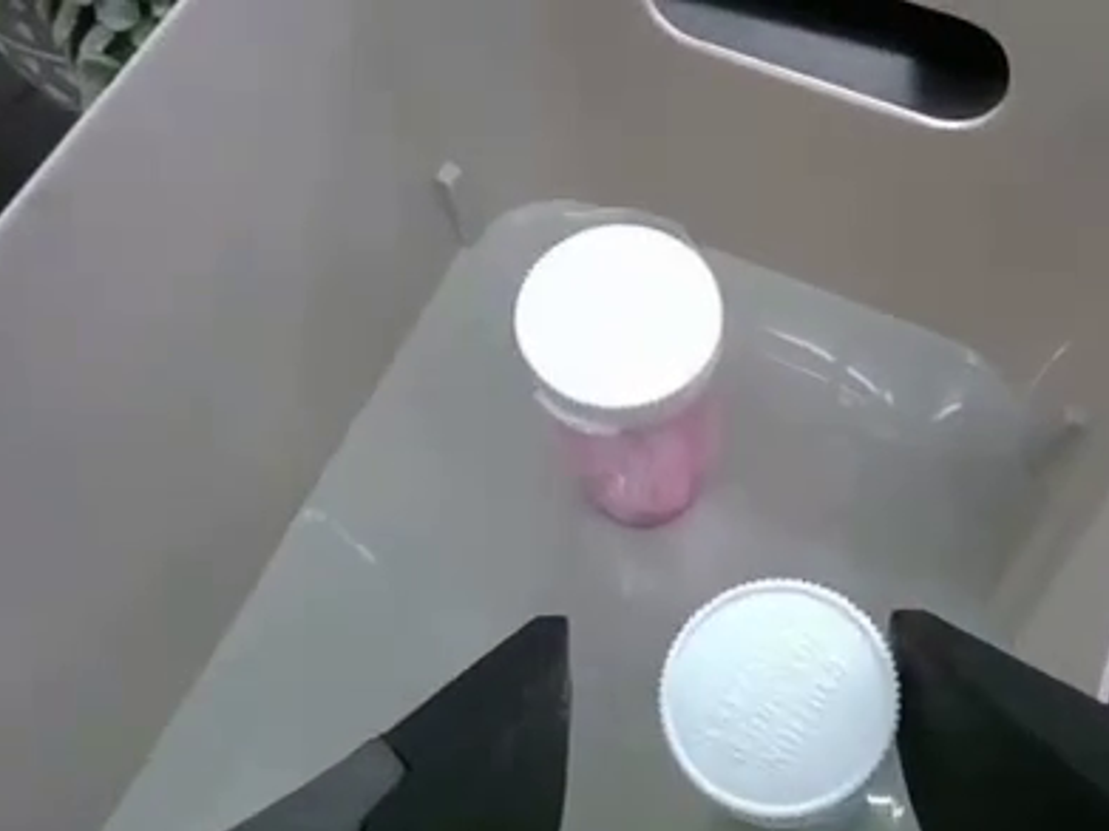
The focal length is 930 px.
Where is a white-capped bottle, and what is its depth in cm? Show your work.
Position in the image: (772, 704)
Endpoints: (778, 579), (778, 829)
Size in pixels = 829 − 579 = 250 px
Real size ≈ 2.6 cm
Depth = focal length × real size / size in pixels = 930 × 2.6 / 250 = 9.7 cm
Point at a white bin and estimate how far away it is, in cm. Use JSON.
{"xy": [270, 426], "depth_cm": 15.6}
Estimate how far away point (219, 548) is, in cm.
15.5
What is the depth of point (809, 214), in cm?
16.7
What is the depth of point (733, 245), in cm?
18.4
